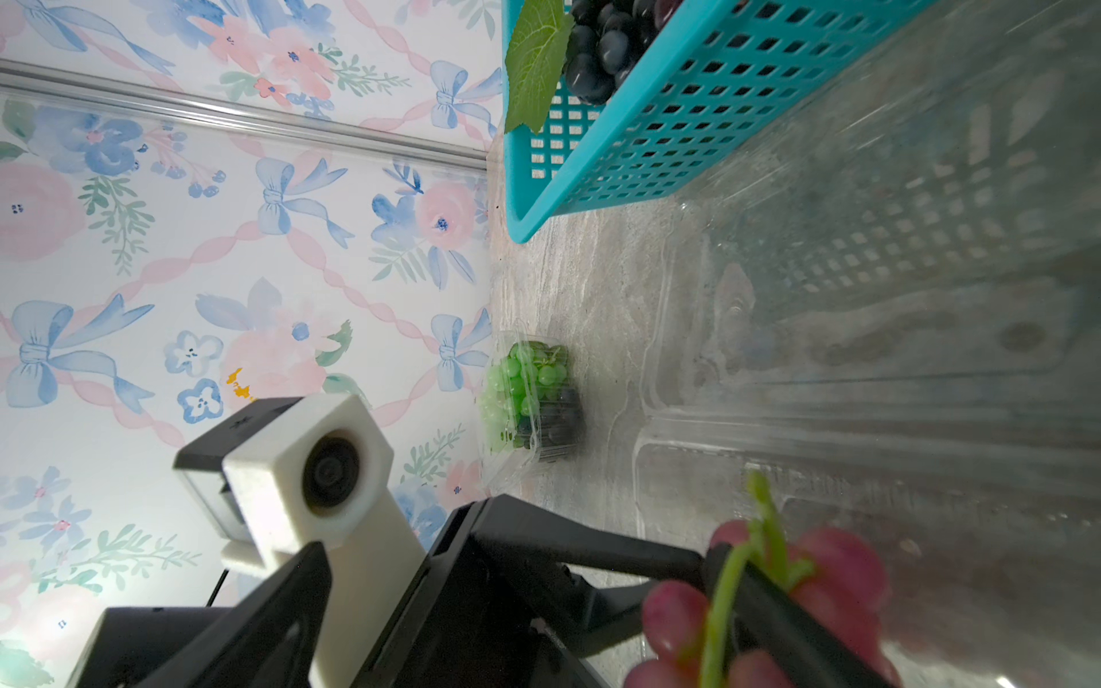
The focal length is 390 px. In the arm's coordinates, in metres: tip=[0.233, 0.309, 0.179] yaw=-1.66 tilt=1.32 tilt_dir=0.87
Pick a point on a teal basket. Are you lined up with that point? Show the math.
Teal basket: pixel (736, 61)
Spot straight below the gripper: (958, 510)
Offset right in the image ≈ -0.009 m
Offset up in the image ≈ 0.159 m
Image right, in the arm's axes = (cos(yaw), sin(yaw)) = (cos(-1.66), sin(-1.66)) = (-0.089, -0.996)
Image up, in the arm's axes = (-sin(yaw), cos(yaw)) = (0.996, -0.089)
Move = offset right × image right + offset up × image up = -0.009 × (-0.089, -0.996) + 0.159 × (0.996, -0.089) = (0.159, -0.005) m
New position = tip + move = (0.233, 0.309) + (0.159, -0.005) = (0.392, 0.304) m
Length of the move = √(0.159² + (-0.005)²) = 0.159 m
Lined up (within 0.02 m)? 0.159 ≥ 0.02, so no
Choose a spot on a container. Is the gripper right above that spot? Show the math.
Container: pixel (529, 402)
Spot straight below the gripper: (958, 510)
Offset right in the image ≈ -0.297 m
Offset up in the image ≈ 0.033 m
Image right, in the arm's axes = (cos(yaw), sin(yaw)) = (cos(-1.66), sin(-1.66)) = (-0.089, -0.996)
Image up, in the arm's axes = (-sin(yaw), cos(yaw)) = (0.996, -0.089)
Move = offset right × image right + offset up × image up = -0.297 × (-0.089, -0.996) + 0.033 × (0.996, -0.089) = (0.059, 0.293) m
New position = tip + move = (0.233, 0.309) + (0.059, 0.293) = (0.292, 0.602) m
Length of the move = √(0.059² + 0.293²) = 0.299 m
Lined up (within 0.02 m)? 0.299 ≥ 0.02, so no
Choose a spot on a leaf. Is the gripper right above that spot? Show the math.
Leaf: pixel (545, 24)
Spot straight below the gripper: (958, 510)
Offset right in the image ≈ -0.105 m
Offset up in the image ≈ 0.251 m
Image right, in the arm's axes = (cos(yaw), sin(yaw)) = (cos(-1.66), sin(-1.66)) = (-0.089, -0.996)
Image up, in the arm's axes = (-sin(yaw), cos(yaw)) = (0.996, -0.089)
Move = offset right × image right + offset up × image up = -0.105 × (-0.089, -0.996) + 0.251 × (0.996, -0.089) = (0.259, 0.082) m
New position = tip + move = (0.233, 0.309) + (0.259, 0.082) = (0.492, 0.391) m
Length of the move = √(0.259² + 0.082²) = 0.272 m
Lined up (within 0.02 m)? 0.272 ≥ 0.02, so no
